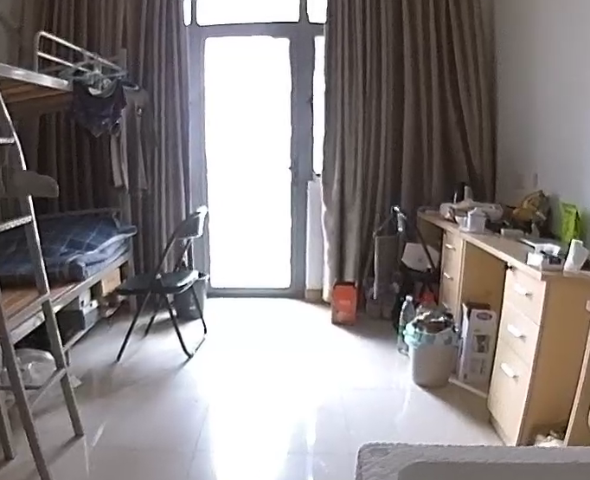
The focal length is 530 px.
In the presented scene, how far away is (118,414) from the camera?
2.076 m

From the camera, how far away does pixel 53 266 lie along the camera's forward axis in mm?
2698

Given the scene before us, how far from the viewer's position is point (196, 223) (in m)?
2.789

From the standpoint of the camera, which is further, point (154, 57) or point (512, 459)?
point (154, 57)

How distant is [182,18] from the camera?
136.49 inches

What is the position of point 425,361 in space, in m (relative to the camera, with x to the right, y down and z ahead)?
(0.625, 0.558, 2.447)

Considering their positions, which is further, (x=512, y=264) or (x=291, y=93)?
(x=291, y=93)

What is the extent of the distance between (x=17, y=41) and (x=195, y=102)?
1.469 metres

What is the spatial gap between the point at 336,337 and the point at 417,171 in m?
1.341

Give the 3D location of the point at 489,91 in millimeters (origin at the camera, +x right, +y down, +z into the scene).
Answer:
(1335, -1123, 3519)

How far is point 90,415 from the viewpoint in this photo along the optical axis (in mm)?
2063

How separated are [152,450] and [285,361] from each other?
3.317 feet

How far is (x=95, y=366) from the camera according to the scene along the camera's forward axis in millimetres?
2580

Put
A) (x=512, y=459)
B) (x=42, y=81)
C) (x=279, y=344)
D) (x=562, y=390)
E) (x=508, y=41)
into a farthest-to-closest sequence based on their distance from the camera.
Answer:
(x=508, y=41), (x=279, y=344), (x=42, y=81), (x=562, y=390), (x=512, y=459)

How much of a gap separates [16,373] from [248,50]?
288.0 cm

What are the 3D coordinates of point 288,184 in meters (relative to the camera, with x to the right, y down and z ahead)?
(-0.043, -0.401, 3.798)

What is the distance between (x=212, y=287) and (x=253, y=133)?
1.156 metres

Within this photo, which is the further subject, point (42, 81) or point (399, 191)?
point (399, 191)

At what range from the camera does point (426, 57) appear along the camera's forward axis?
351.2 cm

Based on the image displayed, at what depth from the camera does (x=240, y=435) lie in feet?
6.390

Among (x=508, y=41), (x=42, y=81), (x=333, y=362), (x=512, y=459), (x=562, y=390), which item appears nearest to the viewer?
(x=512, y=459)

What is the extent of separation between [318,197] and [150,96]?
1352 mm

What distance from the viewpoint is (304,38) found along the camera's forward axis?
12.033 feet
